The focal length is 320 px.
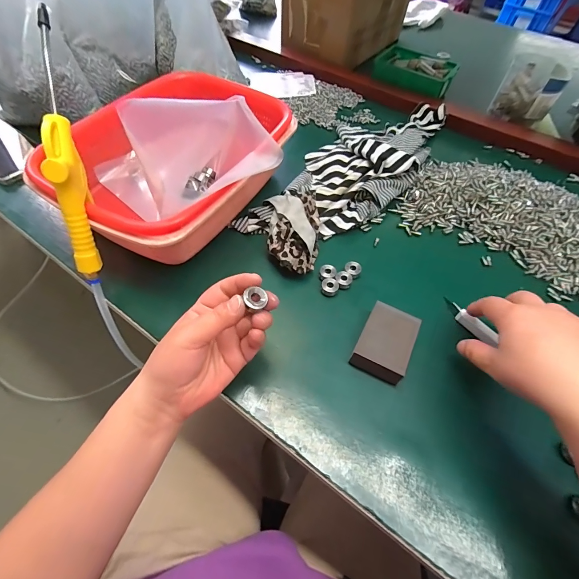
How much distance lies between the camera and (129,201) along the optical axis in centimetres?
41.5

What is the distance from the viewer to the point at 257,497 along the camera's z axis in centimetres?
49.3

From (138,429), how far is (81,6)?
57.9cm

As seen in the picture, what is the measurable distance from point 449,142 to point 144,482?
67.8cm

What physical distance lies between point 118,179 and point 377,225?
13.75 inches

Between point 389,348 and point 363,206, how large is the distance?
0.213 meters

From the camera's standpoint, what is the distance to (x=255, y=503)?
0.481 m

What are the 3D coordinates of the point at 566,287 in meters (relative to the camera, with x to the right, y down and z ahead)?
(0.336, -0.002, 0.393)

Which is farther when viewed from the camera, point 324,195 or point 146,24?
point 146,24

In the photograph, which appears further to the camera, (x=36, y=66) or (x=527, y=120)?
(x=527, y=120)

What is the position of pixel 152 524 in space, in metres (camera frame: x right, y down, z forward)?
(-0.161, 0.276, 0.380)

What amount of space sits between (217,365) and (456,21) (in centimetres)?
114.0

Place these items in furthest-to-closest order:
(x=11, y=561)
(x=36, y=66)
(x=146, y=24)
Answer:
(x=146, y=24)
(x=36, y=66)
(x=11, y=561)

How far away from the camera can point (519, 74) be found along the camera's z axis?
22.88 inches

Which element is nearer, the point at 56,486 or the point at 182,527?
the point at 56,486

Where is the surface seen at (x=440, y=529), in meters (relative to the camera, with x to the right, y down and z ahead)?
(0.118, 0.187, 0.252)

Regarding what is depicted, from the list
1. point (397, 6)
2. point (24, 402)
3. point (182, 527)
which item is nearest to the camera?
point (182, 527)

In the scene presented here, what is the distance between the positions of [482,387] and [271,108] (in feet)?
1.349

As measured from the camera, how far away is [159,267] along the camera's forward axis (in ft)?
1.259

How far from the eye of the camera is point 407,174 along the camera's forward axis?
458mm

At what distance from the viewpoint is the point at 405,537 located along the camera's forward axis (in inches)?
9.87

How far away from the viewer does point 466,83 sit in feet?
3.205

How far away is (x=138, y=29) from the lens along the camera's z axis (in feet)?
1.636
